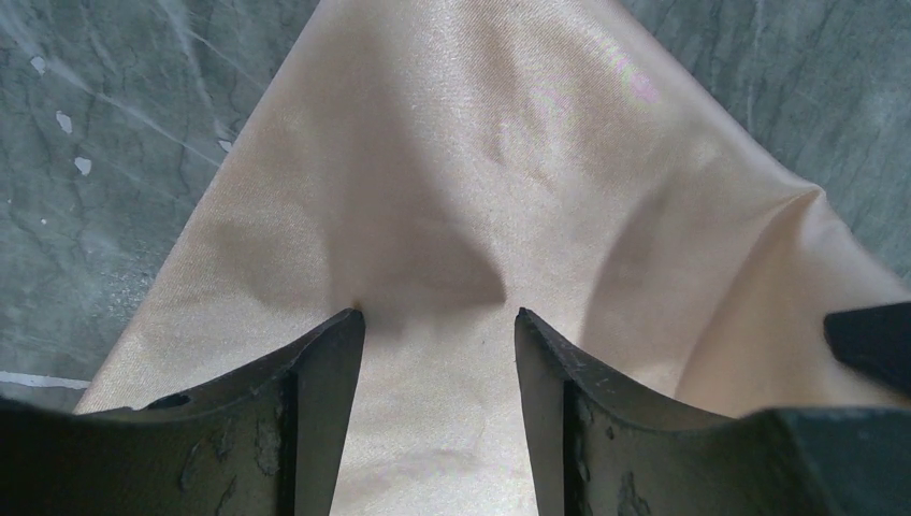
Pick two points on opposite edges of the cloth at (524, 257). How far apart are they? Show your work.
Physical size: about 23.2 cm
Endpoints: (169, 257), (870, 257)
Apparent size = 870 - 169 = 701 px
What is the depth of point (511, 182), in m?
0.14
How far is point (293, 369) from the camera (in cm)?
9.2
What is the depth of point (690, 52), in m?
0.14
